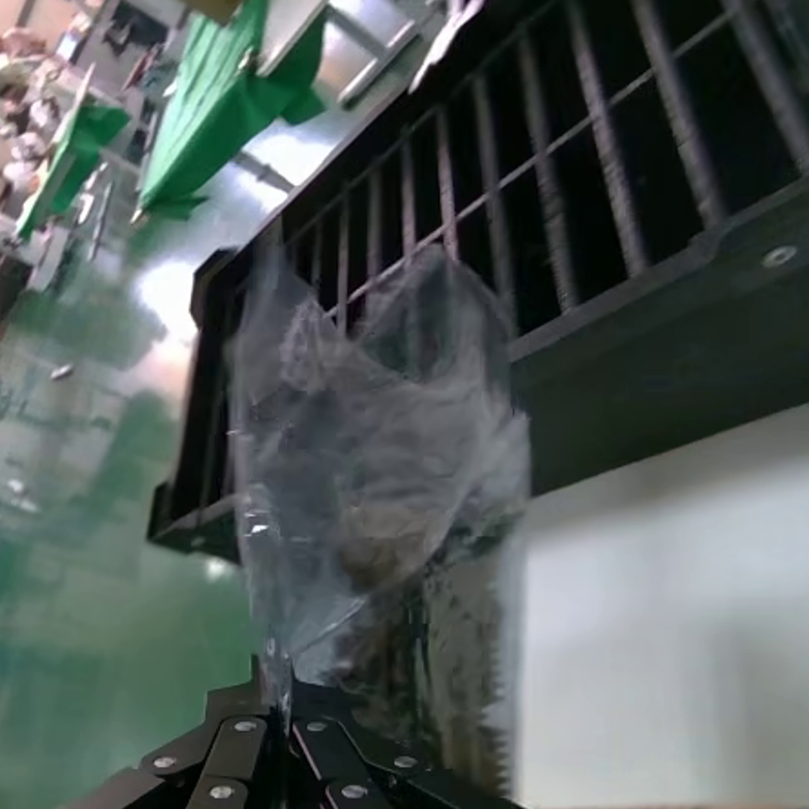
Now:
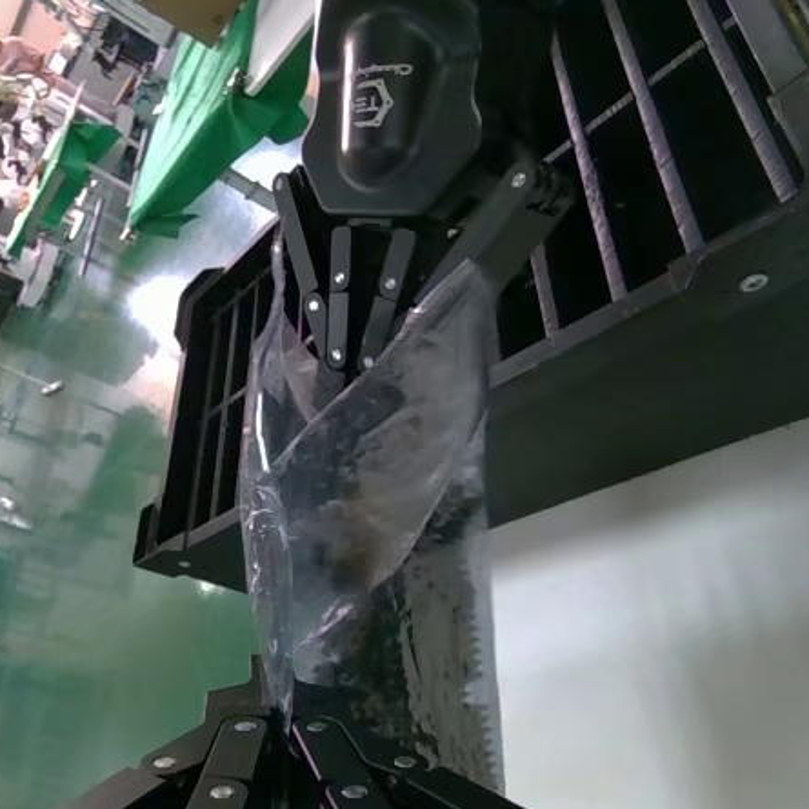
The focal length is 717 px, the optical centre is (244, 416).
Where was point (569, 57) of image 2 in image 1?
[593, 28]
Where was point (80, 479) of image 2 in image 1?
[89, 463]
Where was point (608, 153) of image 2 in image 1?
[630, 128]
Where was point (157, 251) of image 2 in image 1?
[167, 235]
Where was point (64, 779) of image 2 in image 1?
[73, 758]
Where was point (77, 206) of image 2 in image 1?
[86, 190]
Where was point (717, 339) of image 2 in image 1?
[738, 315]
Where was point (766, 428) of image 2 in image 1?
[786, 407]
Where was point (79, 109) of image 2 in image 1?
[89, 92]
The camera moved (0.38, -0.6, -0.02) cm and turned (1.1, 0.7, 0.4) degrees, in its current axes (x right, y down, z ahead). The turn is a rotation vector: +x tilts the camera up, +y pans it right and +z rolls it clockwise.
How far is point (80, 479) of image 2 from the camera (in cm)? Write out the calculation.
Match in image 1: (89, 463)
Lens distortion: small
With the camera's turn undone = (89, 463) rotated by (-1.1, -0.7, -0.4) degrees = (80, 478)
Parallax in y = 478 - 479 = -1 px, too small to triangulate
Depth by eye ≈ 420.7 cm
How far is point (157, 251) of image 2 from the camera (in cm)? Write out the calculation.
Match in image 1: (167, 235)
Lens distortion: small
With the camera's turn undone = (167, 235) rotated by (-1.1, -0.7, -0.4) degrees = (157, 250)
Parallax in y = 250 - 251 = -1 px, too small to triangulate
Depth by eye ≈ 466.4 cm
